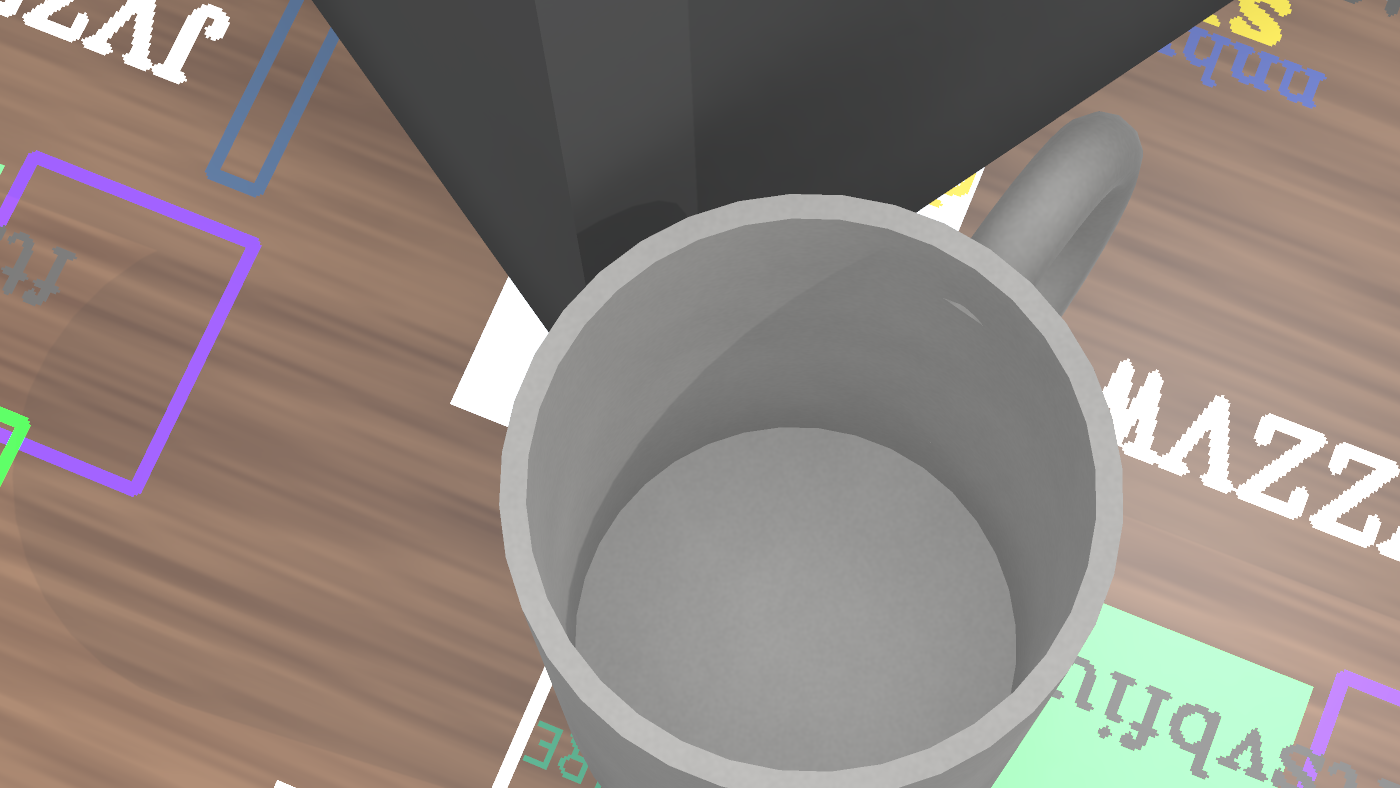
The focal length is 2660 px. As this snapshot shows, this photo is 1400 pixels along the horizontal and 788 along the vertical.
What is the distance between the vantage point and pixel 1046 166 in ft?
1.050

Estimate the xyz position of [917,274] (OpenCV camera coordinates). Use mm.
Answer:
(26, -14, 315)

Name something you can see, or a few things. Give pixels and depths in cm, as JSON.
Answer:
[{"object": "mug", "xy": [824, 485], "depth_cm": 38.9}]

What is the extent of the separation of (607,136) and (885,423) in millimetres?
96

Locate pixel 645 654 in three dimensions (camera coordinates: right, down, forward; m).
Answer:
(-0.008, 0.037, 0.383)

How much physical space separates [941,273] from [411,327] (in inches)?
4.54

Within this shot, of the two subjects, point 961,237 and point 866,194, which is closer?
point 961,237

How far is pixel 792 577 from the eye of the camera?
38.5cm

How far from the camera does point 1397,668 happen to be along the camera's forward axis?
38.4 centimetres

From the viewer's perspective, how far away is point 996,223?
1.042 ft

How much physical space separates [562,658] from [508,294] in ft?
0.394

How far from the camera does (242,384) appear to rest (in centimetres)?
39.9

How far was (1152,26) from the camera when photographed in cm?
39.8

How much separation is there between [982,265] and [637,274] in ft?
0.129

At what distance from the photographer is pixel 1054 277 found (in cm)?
36.6

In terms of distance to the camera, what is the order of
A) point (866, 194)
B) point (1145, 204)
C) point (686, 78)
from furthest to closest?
point (1145, 204), point (866, 194), point (686, 78)

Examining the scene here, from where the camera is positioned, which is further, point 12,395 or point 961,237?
point 12,395

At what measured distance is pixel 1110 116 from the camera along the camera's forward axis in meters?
0.331
